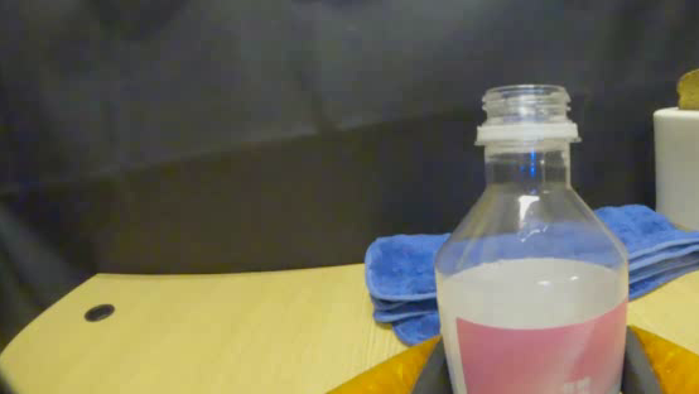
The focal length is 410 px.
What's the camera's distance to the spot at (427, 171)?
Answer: 44.9 centimetres.
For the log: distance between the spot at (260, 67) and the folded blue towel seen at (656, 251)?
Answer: 48.7 centimetres.
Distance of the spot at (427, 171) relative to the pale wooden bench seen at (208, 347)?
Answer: 33.3 centimetres.
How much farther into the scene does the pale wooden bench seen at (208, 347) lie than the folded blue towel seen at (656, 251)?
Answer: 8.9 centimetres.
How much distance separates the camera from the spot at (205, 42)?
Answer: 46.3 centimetres.
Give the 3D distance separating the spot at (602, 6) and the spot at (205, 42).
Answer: 50.0 centimetres.
